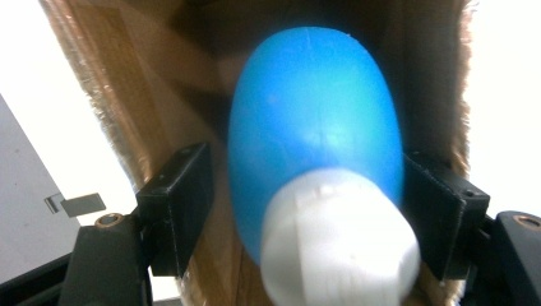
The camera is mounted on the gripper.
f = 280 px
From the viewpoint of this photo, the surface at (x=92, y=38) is 7.4 centimetres away.
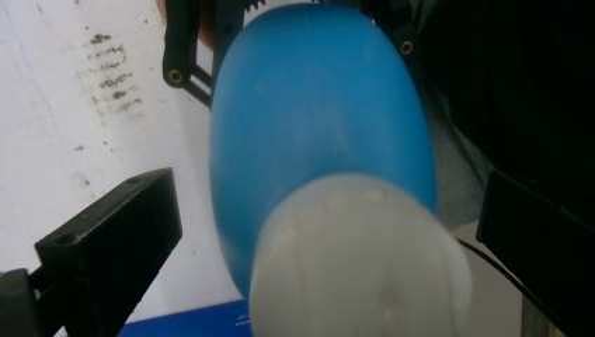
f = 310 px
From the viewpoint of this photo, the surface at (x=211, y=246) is 29.8 centimetres away.
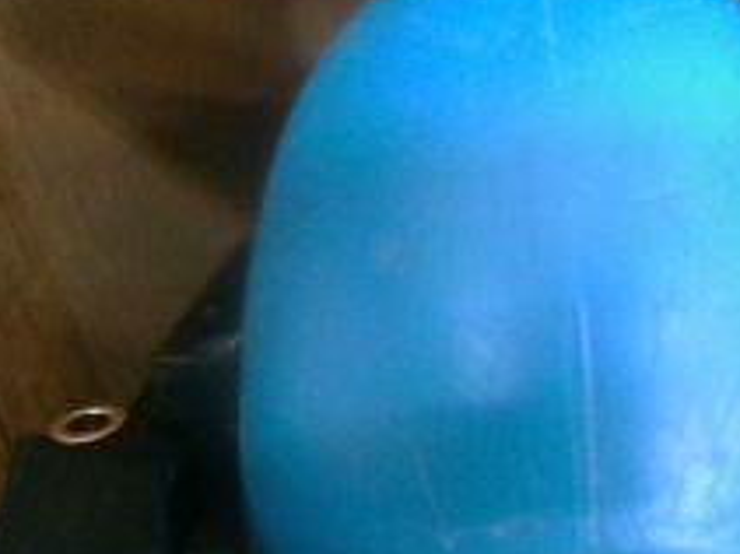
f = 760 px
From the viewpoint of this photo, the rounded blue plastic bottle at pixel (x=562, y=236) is 6.6 centimetres away.
